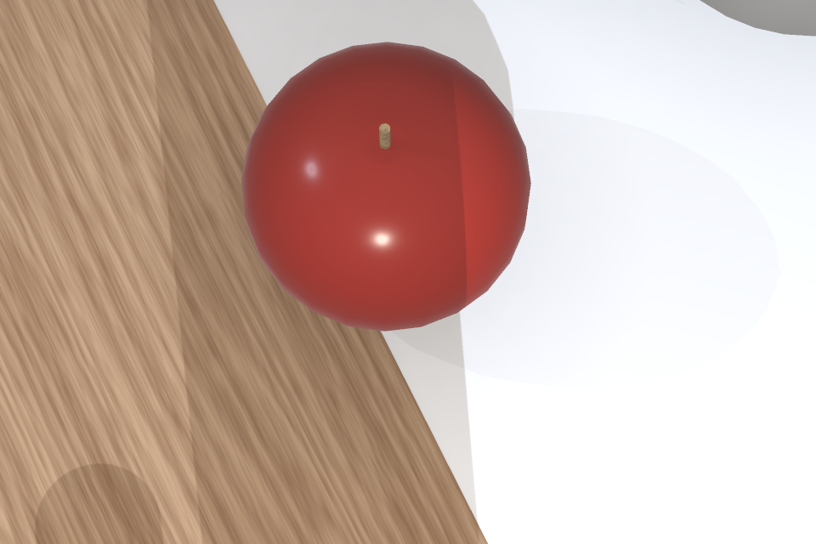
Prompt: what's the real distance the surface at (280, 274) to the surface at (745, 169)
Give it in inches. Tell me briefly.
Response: 5 inches

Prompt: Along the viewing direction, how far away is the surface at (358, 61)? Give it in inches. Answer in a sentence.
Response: Its depth is about 22 inches.

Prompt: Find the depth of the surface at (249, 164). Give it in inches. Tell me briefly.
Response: Roughly 22 inches.

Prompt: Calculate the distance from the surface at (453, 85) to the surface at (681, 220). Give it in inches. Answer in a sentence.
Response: I'd say 3 inches.

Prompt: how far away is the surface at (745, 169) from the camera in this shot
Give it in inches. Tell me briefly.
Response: Roughly 24 inches from the viewpoint.

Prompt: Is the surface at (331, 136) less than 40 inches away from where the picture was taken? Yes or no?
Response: yes

